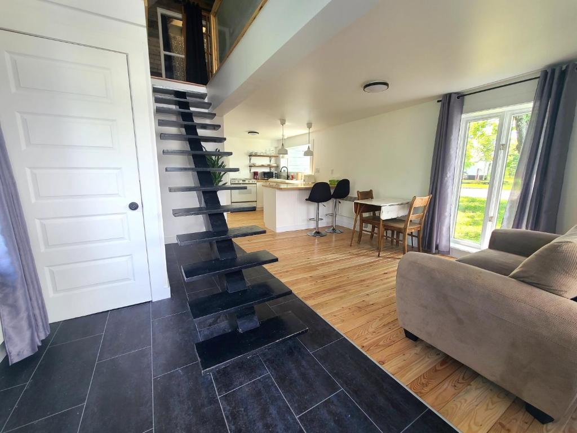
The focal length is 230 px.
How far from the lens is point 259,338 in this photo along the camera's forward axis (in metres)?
1.64

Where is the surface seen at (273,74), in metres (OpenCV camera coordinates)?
(-0.15, -1.38, 2.21)

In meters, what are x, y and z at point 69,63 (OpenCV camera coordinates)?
(-1.63, -1.14, 1.69)

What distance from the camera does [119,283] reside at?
80.8 inches

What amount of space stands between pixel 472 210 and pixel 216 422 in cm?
386

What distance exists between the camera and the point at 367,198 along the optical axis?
4188 millimetres

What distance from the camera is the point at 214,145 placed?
3.97m

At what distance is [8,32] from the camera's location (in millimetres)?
1524

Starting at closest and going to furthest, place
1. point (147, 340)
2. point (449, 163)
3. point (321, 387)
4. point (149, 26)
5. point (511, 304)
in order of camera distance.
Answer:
point (511, 304), point (321, 387), point (147, 340), point (449, 163), point (149, 26)

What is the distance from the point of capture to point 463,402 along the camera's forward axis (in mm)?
1254

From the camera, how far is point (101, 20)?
1.74m

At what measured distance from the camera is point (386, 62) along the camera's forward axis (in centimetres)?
225

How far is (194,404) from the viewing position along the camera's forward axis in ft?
4.01

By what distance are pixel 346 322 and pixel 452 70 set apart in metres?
2.78

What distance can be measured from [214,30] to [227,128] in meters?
2.37

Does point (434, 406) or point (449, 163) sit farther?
point (449, 163)

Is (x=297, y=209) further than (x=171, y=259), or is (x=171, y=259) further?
(x=297, y=209)

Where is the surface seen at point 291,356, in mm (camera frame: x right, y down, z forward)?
(17, 956, 1562)

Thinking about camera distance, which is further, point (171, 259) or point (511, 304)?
point (171, 259)

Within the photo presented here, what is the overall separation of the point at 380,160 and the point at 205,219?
3.35 m

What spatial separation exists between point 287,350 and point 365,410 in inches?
23.2

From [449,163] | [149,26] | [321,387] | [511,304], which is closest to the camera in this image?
[511,304]

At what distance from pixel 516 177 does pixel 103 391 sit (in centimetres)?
414
